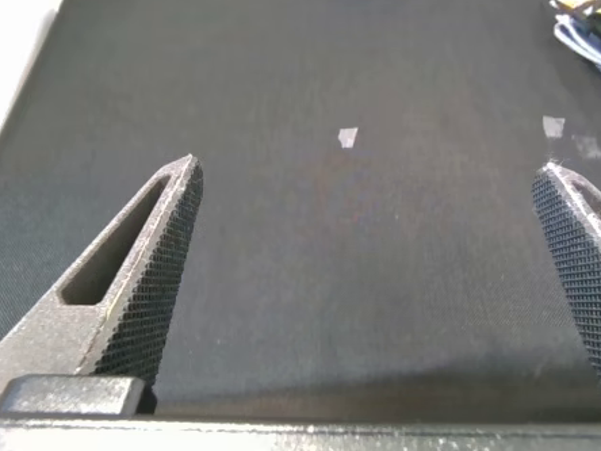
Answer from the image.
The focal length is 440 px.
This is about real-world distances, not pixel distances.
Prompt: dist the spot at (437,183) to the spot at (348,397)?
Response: It's about 20.9 centimetres.

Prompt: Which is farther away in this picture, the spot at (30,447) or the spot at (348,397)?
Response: Farther: the spot at (348,397)

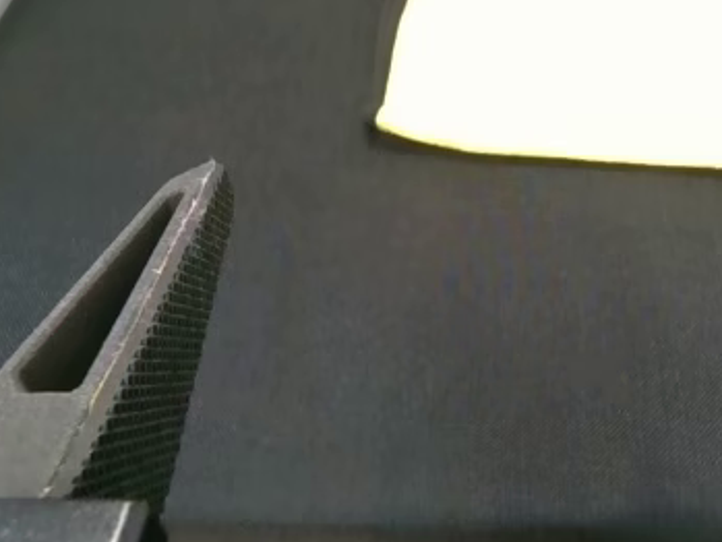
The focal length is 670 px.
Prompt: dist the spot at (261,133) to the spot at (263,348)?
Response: It's about 16.7 centimetres.

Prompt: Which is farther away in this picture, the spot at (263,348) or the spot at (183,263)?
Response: Farther: the spot at (263,348)

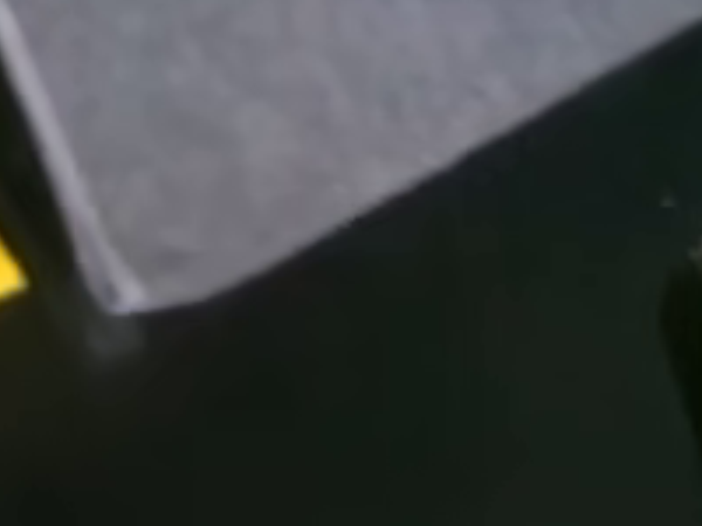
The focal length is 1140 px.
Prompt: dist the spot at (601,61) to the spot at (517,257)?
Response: It's about 6.1 centimetres.

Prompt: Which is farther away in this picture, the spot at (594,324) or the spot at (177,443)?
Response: Farther: the spot at (594,324)

